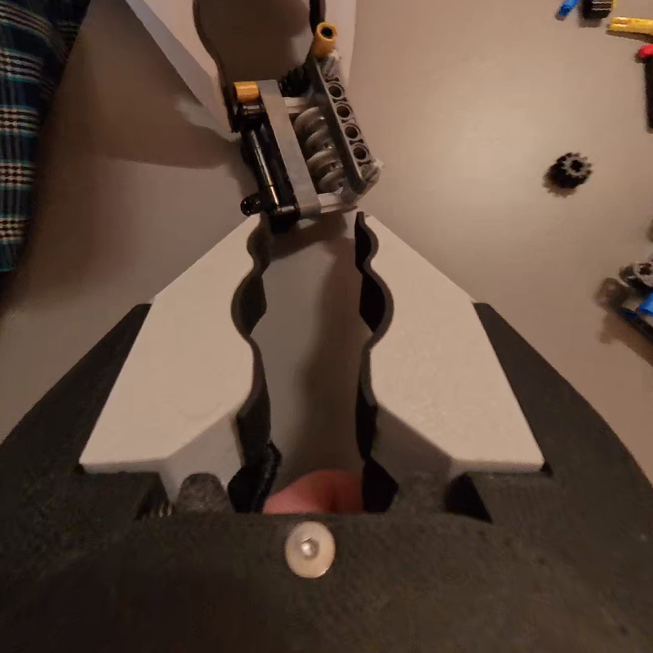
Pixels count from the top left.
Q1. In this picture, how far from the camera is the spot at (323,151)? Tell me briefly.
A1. The depth at the spot at (323,151) is 138 mm.

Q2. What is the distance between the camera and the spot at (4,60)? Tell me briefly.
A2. The spot at (4,60) sits 136 mm from the camera.

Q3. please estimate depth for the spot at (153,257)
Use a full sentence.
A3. The spot at (153,257) lies at roughly 161 mm from the camera.

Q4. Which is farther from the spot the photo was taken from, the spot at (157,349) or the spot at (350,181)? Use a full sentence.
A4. Of the pair the spot at (157,349) and the spot at (350,181), the one farther out is the spot at (350,181).

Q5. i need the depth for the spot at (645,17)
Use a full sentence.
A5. The picture puts the spot at (645,17) at a depth of 160 mm.

